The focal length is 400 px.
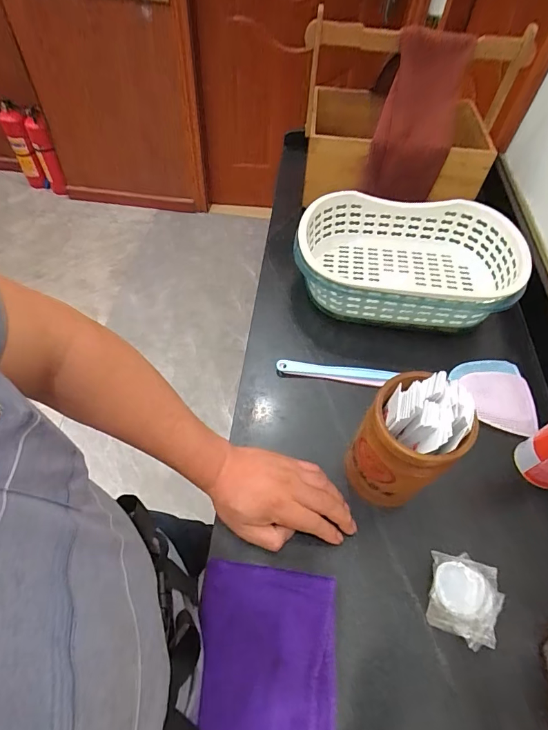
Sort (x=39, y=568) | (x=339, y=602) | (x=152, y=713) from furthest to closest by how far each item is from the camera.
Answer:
(x=339, y=602) > (x=152, y=713) > (x=39, y=568)

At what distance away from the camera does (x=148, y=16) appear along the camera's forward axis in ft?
4.276

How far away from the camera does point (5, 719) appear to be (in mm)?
182

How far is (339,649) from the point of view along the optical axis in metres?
0.417

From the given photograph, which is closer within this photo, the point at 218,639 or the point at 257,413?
the point at 218,639

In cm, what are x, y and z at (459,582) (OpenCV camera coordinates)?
(19.7, 23.2, 42.6)

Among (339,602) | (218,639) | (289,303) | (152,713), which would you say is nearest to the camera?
(152,713)

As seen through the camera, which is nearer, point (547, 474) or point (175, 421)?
point (175, 421)

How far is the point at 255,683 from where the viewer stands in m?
0.376

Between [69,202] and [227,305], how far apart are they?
1085 mm

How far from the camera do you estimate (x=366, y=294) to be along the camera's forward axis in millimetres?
593

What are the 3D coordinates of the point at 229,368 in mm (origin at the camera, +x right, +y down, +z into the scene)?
(-181, 13, 1628)

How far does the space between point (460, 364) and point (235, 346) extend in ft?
3.789

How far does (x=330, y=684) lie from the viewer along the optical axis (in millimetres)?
382

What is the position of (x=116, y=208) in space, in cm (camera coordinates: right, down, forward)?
(-85.1, -84.7, 216.9)

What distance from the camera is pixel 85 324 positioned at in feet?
1.150

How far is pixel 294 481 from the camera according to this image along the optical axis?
0.456 m

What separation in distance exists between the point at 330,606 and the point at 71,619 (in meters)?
0.274

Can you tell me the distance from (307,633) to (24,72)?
2.296 metres

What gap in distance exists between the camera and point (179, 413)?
1.384 feet

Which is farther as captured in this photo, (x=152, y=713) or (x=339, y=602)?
(x=339, y=602)

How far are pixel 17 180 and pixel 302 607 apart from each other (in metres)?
2.525

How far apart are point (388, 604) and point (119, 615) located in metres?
0.297
